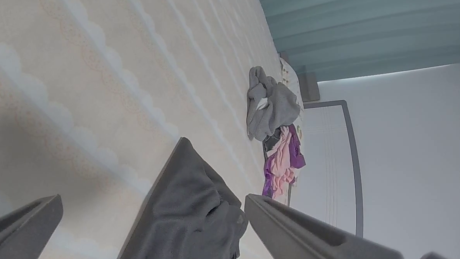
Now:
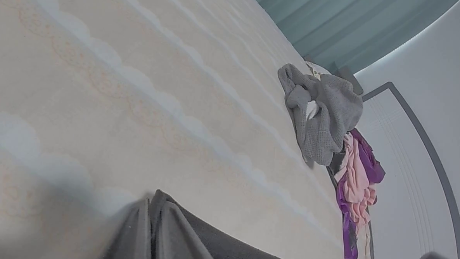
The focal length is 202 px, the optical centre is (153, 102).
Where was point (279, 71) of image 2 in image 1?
[251, 70]
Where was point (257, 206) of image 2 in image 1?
[216, 146]
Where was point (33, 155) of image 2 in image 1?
[152, 107]
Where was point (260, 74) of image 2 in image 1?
[237, 72]
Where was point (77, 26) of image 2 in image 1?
[163, 43]
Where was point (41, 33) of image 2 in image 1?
[151, 49]
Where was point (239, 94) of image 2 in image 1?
[221, 85]
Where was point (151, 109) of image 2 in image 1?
[185, 91]
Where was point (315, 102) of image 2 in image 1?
[267, 99]
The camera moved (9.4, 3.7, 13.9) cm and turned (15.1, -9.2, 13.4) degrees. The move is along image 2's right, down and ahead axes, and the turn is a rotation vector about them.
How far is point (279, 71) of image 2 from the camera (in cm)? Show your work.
In image 1: (251, 70)
Lens distortion: too large to triangulate
Depth by eye ≈ 38.7 cm
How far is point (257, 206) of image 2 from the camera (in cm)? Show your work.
In image 1: (216, 146)
Lens distortion: too large to triangulate
Depth by eye ≈ 14.6 cm
